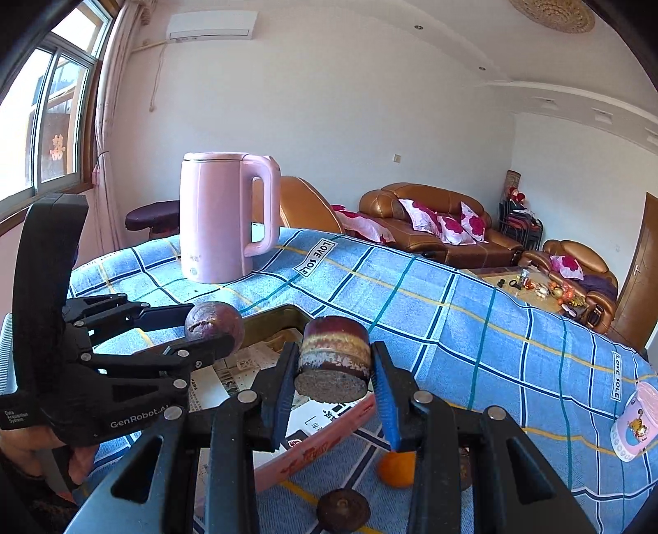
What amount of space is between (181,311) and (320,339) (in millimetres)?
139

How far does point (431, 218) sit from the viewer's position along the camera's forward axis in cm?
217.7

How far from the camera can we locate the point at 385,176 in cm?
254.7

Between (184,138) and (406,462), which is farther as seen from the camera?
(184,138)

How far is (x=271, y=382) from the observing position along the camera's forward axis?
0.09m

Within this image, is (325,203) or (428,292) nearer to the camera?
(428,292)

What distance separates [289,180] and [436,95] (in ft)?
8.16

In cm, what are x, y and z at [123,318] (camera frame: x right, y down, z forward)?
(-15.5, 2.7, 13.9)

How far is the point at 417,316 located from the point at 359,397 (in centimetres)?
27.1

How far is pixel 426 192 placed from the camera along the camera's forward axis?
2572 millimetres

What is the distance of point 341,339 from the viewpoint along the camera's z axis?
103mm

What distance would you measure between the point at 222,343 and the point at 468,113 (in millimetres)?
3866

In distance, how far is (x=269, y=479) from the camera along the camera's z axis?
133 millimetres

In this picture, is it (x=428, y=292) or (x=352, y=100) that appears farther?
(x=352, y=100)

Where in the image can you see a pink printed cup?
(635, 423)

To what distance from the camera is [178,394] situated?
0.10 meters

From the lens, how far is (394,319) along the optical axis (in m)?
0.35

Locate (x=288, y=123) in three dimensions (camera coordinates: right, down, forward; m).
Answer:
(-0.394, -1.445, 1.935)
